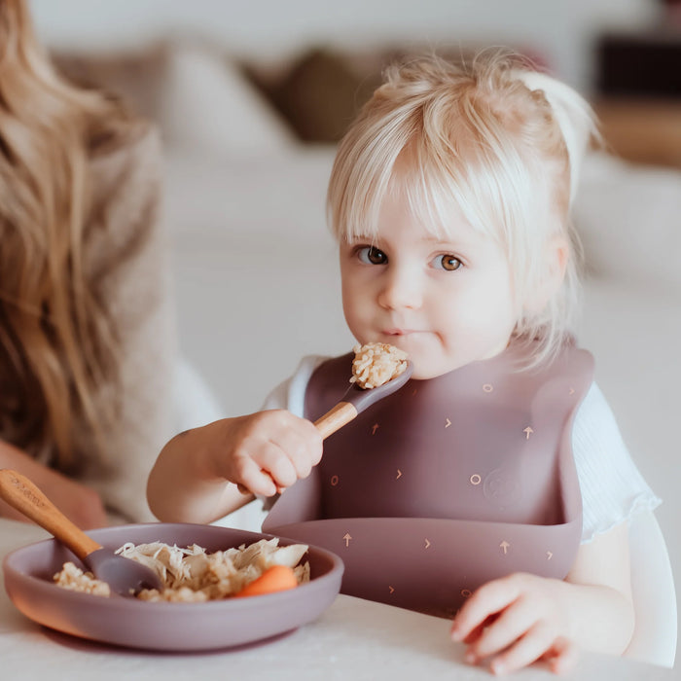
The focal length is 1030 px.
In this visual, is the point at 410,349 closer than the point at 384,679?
No

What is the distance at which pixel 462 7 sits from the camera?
4.77m

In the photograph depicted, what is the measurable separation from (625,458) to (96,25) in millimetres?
3124

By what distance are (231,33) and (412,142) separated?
3.34m

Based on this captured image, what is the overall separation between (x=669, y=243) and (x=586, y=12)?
4165 mm

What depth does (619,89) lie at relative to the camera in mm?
5238

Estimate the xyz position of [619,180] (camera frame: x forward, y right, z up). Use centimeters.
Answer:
(183, 49, 28)

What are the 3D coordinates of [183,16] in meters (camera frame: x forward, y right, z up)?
(3.65, -0.56, 1.15)

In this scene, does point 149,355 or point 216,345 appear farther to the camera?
point 216,345

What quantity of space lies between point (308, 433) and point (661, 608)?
0.24 meters

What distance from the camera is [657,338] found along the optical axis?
1130 mm

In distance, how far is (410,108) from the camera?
64cm

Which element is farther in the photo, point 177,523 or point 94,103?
point 94,103

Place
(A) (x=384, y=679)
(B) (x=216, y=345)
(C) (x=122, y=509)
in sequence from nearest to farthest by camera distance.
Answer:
(A) (x=384, y=679) → (C) (x=122, y=509) → (B) (x=216, y=345)

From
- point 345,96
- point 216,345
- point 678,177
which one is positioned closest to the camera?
point 216,345

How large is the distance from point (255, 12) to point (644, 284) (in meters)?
2.64

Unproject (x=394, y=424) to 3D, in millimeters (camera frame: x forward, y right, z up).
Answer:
(652, 34, -53)

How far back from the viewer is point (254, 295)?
1687 millimetres

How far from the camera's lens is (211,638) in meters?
0.49

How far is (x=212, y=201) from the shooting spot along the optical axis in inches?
87.4

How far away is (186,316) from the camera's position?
1.76 m

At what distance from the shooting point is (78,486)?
1.06 m

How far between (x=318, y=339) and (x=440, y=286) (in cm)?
34
